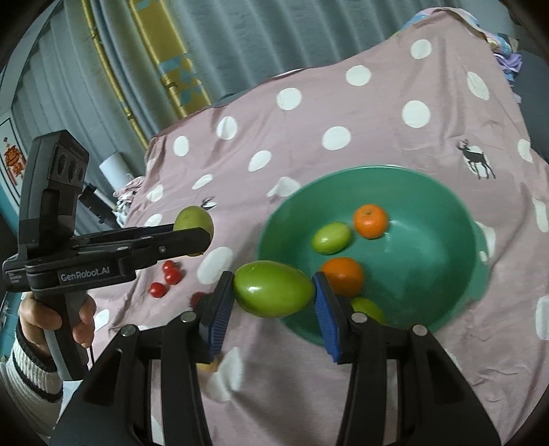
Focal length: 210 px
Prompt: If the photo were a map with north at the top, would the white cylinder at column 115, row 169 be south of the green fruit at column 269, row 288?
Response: no

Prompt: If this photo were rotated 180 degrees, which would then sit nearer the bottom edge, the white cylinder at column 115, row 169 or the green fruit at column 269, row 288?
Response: the white cylinder

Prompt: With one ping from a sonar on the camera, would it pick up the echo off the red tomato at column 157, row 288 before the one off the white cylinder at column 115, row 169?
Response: yes

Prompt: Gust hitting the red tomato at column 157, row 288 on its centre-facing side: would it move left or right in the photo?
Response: left

